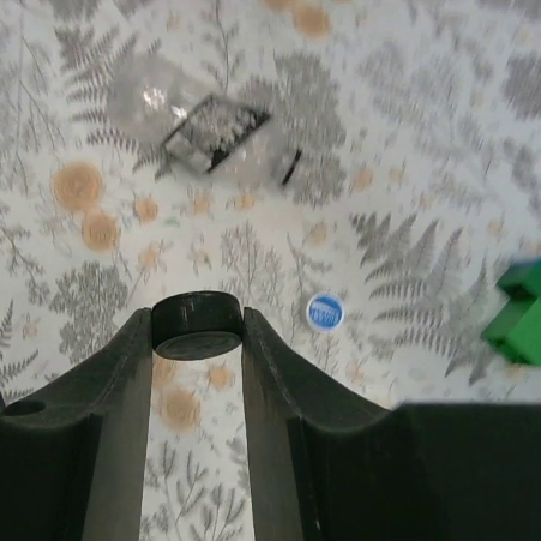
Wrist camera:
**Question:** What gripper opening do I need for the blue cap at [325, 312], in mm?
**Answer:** Somewhere near 28 mm.

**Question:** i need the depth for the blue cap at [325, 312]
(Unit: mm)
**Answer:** 344 mm.

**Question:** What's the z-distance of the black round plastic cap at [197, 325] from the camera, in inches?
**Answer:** Roughly 5.4 in from the viewpoint.

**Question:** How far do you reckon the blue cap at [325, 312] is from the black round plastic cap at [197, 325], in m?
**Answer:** Estimated: 0.227 m.

